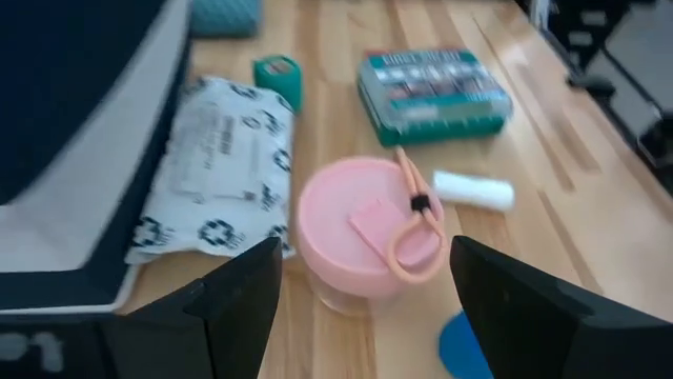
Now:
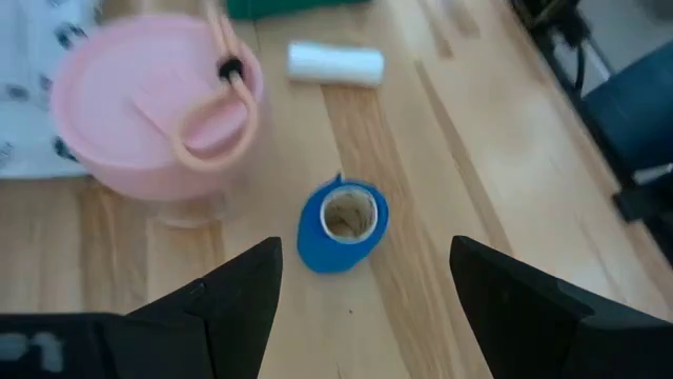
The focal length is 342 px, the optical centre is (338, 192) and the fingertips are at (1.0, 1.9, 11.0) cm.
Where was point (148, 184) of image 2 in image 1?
[364, 285]
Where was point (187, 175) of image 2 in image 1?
[394, 283]
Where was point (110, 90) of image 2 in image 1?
[334, 209]
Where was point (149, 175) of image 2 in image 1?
[368, 279]
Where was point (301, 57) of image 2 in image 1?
[444, 184]
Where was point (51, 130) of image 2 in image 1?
[267, 225]
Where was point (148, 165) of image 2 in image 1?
[368, 272]
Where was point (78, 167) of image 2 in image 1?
[285, 254]
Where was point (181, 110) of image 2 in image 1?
[390, 232]
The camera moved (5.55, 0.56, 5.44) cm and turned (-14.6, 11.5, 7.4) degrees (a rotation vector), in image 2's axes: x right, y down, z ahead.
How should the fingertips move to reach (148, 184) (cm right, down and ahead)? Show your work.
Same point in image 1: (364, 285)
Lens distortion: small
With the camera's turn undone = (364, 285) rotated by (14.6, -11.5, -7.4) degrees = (301, 196)
Disparity in x = 301 − 148 = 153 px
Pixels from centre = 301 − 338 = -37 px
Depth = (focal length × move right − pixels from centre × move ahead) ÷ disparity = (342 × 5.55 − (-37) × 5.44) ÷ 153 = (1898.1 − (-201.28)) ÷ 153 = 2099.38 ÷ 153 = 13.7 cm
Right of the camera = (x − centre x) × depth ÷ focal length = (148 − 338) × 13.7 ÷ 342 = -7.6 cm
Down from the camera = (y − centre y) × depth ÷ focal length = (184 − 192) × 13.7 ÷ 342 = -0.3 cm
From the fingertips = (right, down, depth) − fingertips = (-7.6, -0.3, 13.7) − (1.0, 1.9, 11.0) = (-8.6, -2.2, 2.7) cm
Between the fingers? no
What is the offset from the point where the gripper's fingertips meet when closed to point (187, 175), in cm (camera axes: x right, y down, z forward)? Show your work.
Same point in image 1: (394, 283)
Lens distortion: small
With the camera's turn undone = (394, 283) rotated by (14.6, -11.5, -7.4) degrees = (329, 190)
Disparity in x = 329 − 187 = 142 px
Pixels from centre = 329 − 338 = -9 px
Depth = (focal length × move right − pixels from centre × move ahead) ÷ disparity = (342 × 5.55 − (-9) × 5.44) ÷ 142 = (1898.1 − (-48.96)) ÷ 142 = 1947.06 ÷ 142 = 13.7 cm
Right of the camera = (x − centre x) × depth ÷ focal length = (187 − 338) × 13.7 ÷ 342 = -6.0 cm
Down from the camera = (y − centre y) × depth ÷ focal length = (175 − 192) × 13.7 ÷ 342 = -0.7 cm
From the fingertips = (right, down, depth) − fingertips = (-6.0, -0.7, 13.7) − (1.0, 1.9, 11.0) = (-7.0, -2.6, 2.7) cm
Between the fingers? no
